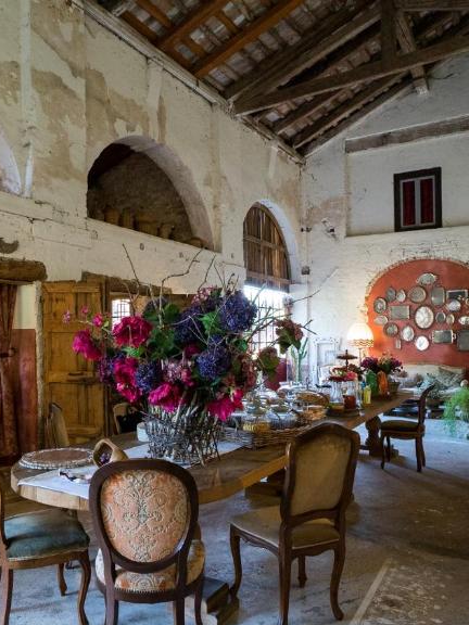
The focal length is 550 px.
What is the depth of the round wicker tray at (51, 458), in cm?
272.1
